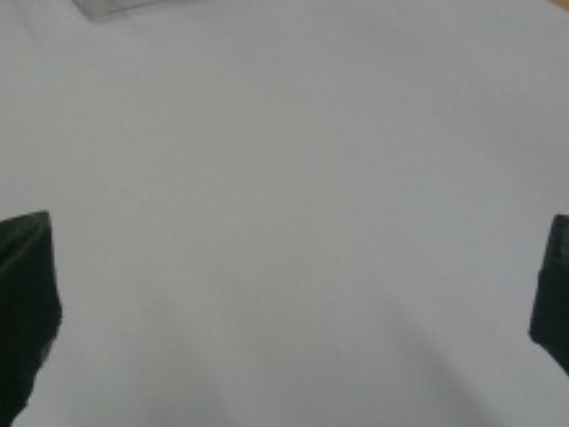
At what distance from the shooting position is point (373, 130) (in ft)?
1.019

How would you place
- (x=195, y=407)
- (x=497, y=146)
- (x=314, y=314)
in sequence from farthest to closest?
1. (x=497, y=146)
2. (x=314, y=314)
3. (x=195, y=407)

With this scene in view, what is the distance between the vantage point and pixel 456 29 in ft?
1.288

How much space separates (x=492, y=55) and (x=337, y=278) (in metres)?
0.217

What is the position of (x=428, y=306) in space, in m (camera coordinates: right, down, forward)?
(0.058, 0.038, 0.236)

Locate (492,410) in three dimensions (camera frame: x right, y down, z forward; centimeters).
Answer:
(7.4, 7.1, 20.9)

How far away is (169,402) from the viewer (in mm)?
196

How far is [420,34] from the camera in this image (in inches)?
15.07

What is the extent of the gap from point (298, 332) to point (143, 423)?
0.221 ft

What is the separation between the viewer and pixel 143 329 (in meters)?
0.214

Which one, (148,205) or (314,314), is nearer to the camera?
(314,314)

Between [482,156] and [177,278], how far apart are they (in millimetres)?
174

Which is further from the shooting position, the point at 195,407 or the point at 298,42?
the point at 298,42

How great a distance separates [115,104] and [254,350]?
165mm

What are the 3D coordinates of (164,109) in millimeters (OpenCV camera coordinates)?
(-66, -57, 304)

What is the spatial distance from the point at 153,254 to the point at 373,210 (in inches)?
4.11

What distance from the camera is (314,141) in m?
0.299

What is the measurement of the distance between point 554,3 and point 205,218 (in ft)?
1.256

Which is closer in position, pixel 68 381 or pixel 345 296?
pixel 68 381

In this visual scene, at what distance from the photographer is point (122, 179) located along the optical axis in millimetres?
267

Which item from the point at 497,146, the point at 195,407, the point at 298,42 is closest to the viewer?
the point at 195,407

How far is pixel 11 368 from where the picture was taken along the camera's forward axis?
7.4cm

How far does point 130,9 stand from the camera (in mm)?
373
